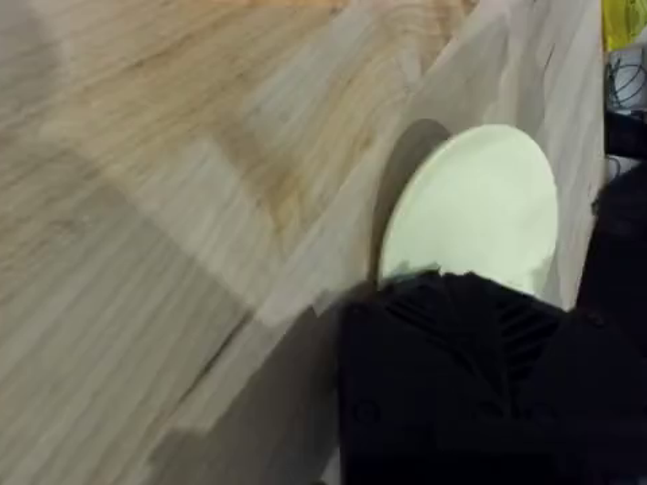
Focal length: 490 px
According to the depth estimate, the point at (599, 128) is 72.2 cm from the camera.
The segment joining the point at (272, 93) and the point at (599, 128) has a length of 73.1 cm.
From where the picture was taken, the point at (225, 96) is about 12.2 cm away.
